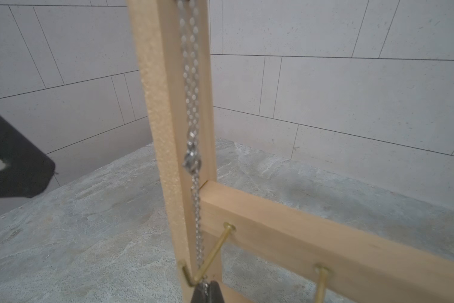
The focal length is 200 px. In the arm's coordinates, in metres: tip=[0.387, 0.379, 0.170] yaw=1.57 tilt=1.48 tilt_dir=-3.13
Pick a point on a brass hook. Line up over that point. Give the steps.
Brass hook: at (193, 280)
Spot straight below the gripper: below the picture
Error right in the picture ≈ -0.005 m
Error up in the picture ≈ -0.004 m
Picture right, in the arm's axes = (cos(yaw), sin(yaw)) = (cos(1.57), sin(1.57)) = (0.001, 1.000)
Picture up, in the arm's axes = (-sin(yaw), cos(yaw)) = (-1.000, 0.001)
Move = error right × picture right + error up × picture up = -0.005 × (0.001, 1.000) + (-0.004) × (-1.000, 0.001) = (0.004, -0.005) m
Target = tip + move = (0.387, 0.379) + (0.004, -0.005) = (0.391, 0.374) m
Distance to move = √(0.004² + (-0.005)²) = 0.006 m
Lined up to begin with (within 0.02 m)? 0.006 < 0.02, so yes
